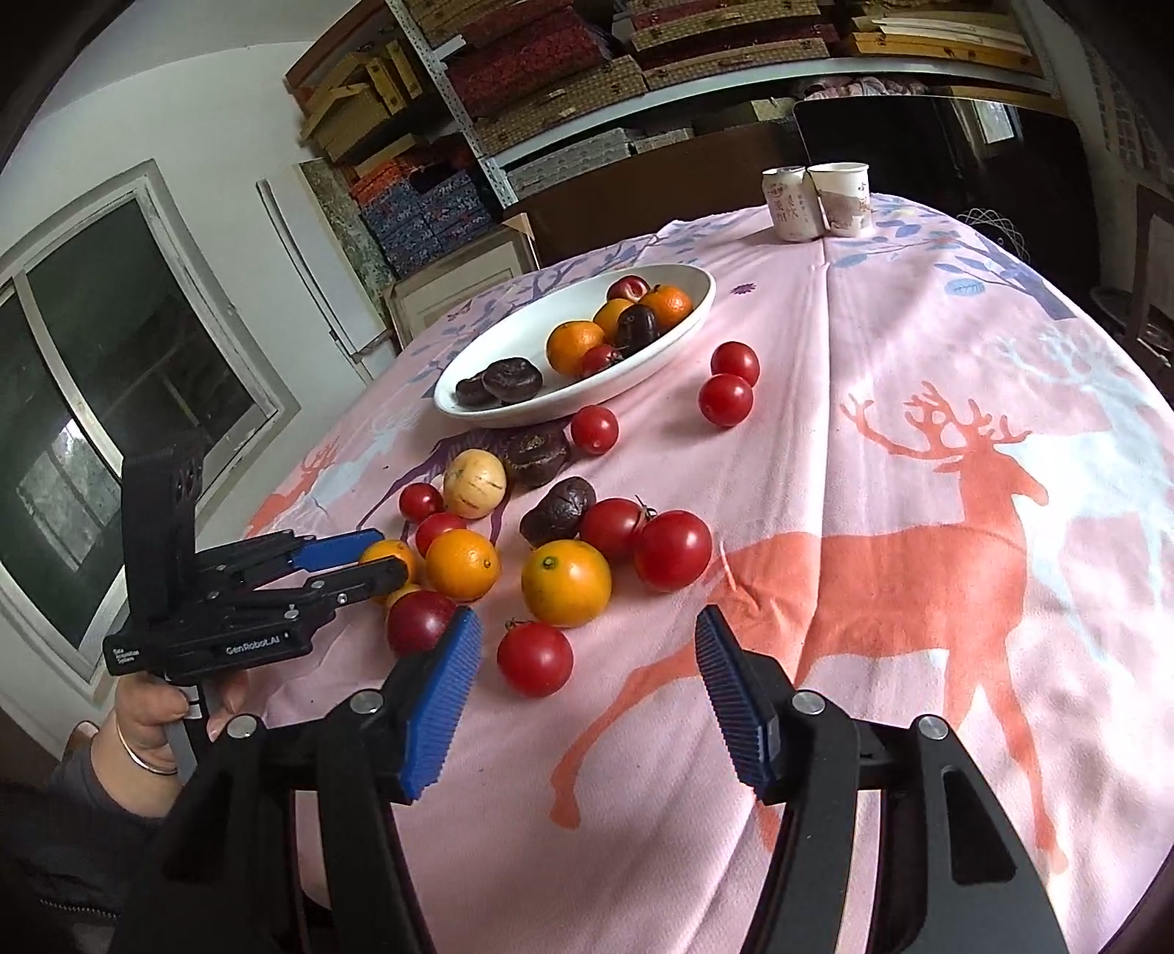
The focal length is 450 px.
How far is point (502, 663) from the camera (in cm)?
15.8
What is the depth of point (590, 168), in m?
1.103
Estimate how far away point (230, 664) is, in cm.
13.7
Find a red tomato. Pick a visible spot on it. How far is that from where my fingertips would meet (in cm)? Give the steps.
Where the fingertips would meet: at (594, 625), depth ≈ 12.9 cm
Red tomato: at (534, 658), depth ≈ 15.6 cm
Ahead = object depth - fingertip depth = 15.6 - 12.9 = 2.7 cm
Right of the fingertips ≈ -2.2 cm
Down from the fingertips ≈ 2.1 cm
Straight-line distance = √(ahead² + right² + down²) = √(2.7² + (-2.2)² + 2.1²) = 4.1 cm
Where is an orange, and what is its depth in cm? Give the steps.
Pixel: (565, 580)
Edge pixels: (521, 589), (612, 579)
Size in pixels = √((612 - 521)² + (589 - 579)²) = 92 px
Actual size ≈ 3.6 cm
Depth = focal length · actual size / size in pixels = 450 · 3.6 / 92 = 17.6 cm
